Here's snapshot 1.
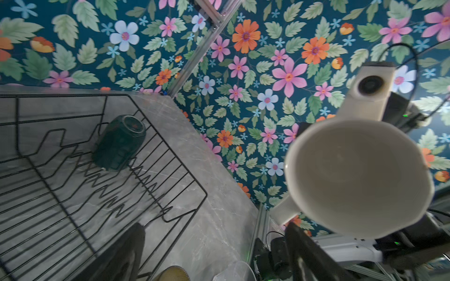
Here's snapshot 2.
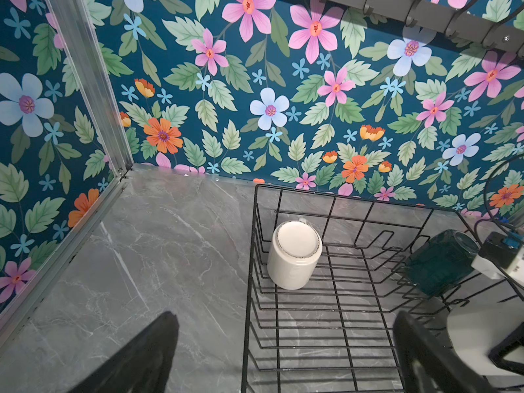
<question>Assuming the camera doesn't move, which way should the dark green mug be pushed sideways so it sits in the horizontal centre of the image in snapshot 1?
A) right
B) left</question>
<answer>A</answer>
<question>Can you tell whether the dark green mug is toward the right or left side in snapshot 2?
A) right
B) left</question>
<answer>A</answer>
